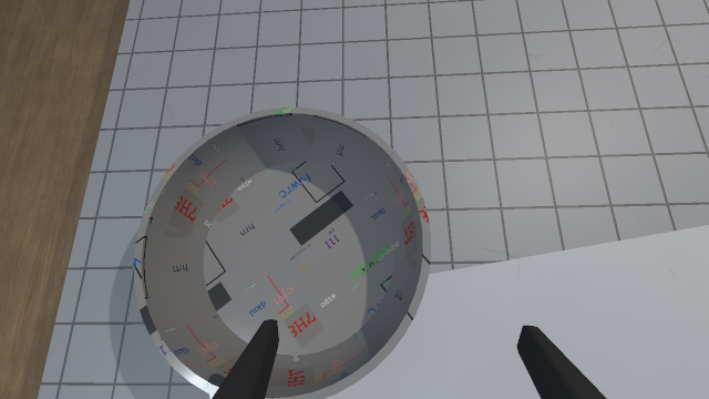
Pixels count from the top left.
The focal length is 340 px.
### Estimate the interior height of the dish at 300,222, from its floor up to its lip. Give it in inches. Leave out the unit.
1.4

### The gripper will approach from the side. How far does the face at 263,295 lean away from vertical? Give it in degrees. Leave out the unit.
90

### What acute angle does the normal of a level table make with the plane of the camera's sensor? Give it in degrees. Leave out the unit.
73

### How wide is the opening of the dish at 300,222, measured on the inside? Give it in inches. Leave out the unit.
5.0

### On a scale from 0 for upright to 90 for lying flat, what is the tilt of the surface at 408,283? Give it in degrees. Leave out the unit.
14

